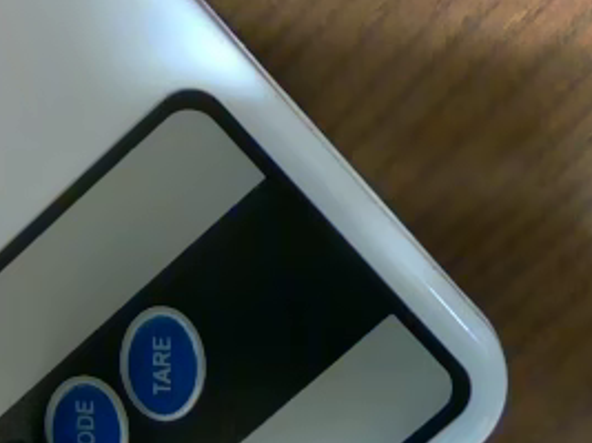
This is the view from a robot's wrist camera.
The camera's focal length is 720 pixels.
- For this image, determine the depth of the blue buttons @ [162, 364]. No need to be exact.
- Roughly 95 mm.
- How far into the scene is the spot at [517, 273], counting from the camera? No need to be exact.
- Approximately 106 mm.
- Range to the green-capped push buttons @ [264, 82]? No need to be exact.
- This photo doesn't show any green-capped push buttons.
